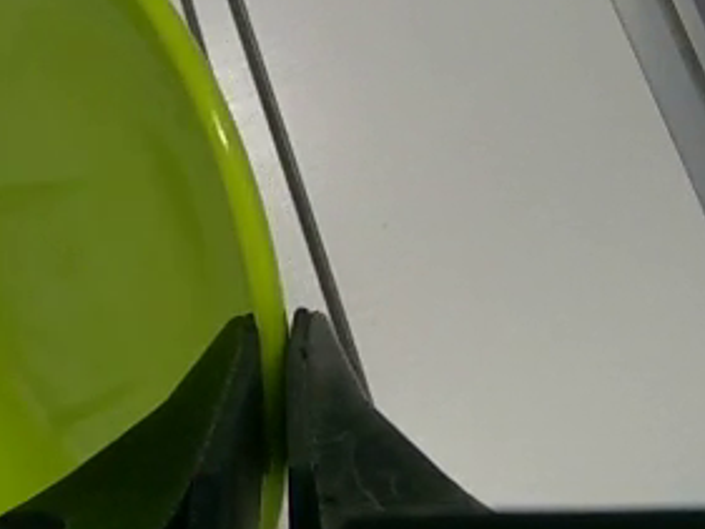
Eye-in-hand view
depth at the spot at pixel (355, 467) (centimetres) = 8.8
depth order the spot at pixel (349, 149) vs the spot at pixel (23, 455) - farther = spot at pixel (349, 149)
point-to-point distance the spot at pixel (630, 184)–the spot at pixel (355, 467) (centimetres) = 35.6
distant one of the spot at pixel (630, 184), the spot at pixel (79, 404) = spot at pixel (630, 184)
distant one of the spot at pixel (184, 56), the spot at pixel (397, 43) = spot at pixel (397, 43)
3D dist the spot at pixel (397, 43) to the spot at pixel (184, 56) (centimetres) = 26.6
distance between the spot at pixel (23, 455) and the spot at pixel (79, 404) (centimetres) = 2.2
